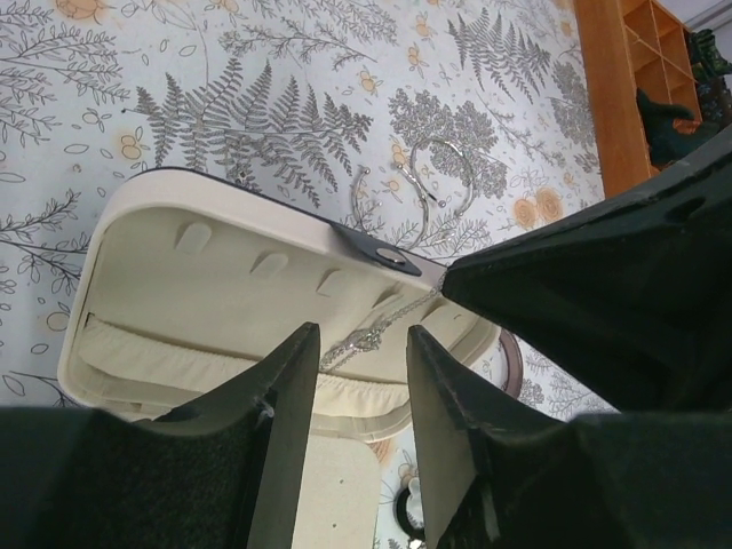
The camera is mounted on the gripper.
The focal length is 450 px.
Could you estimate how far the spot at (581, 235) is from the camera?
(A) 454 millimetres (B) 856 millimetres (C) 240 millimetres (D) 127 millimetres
(D)
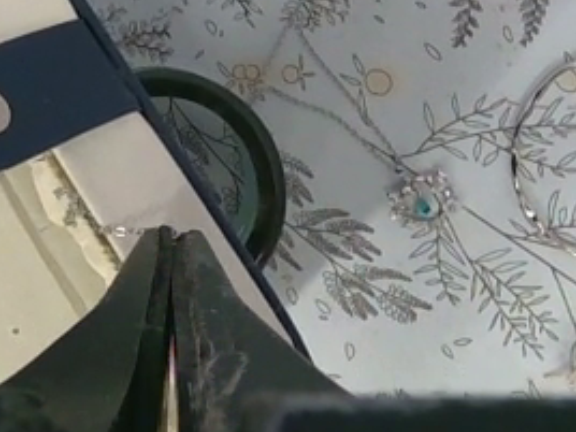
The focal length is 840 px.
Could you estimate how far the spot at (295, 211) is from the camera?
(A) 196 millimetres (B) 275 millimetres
(B)
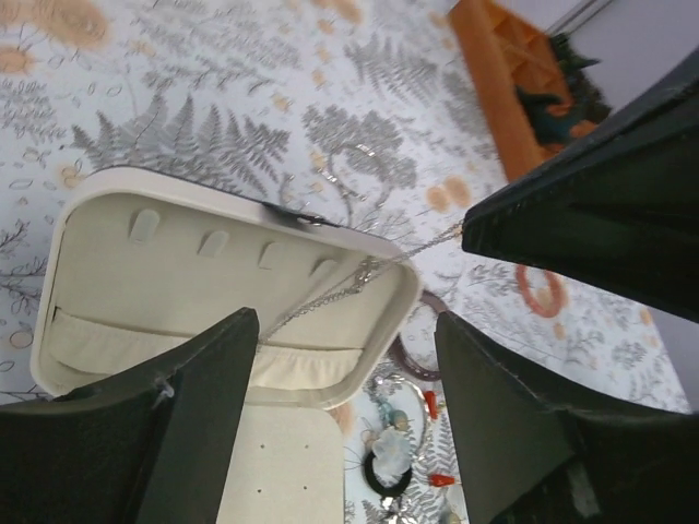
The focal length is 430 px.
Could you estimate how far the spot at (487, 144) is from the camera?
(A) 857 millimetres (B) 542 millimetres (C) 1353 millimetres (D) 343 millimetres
(B)
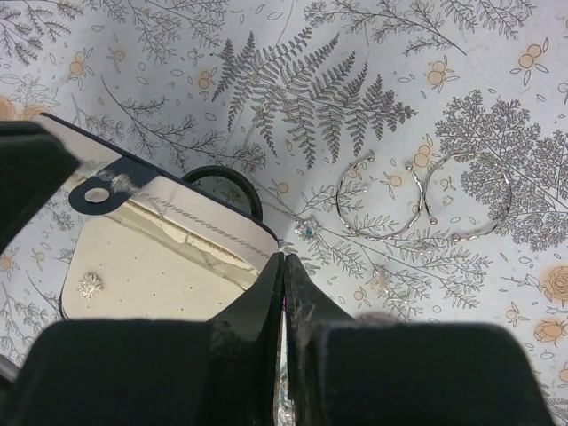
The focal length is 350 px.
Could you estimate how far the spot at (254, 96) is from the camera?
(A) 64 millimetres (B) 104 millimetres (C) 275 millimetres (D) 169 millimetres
(C)
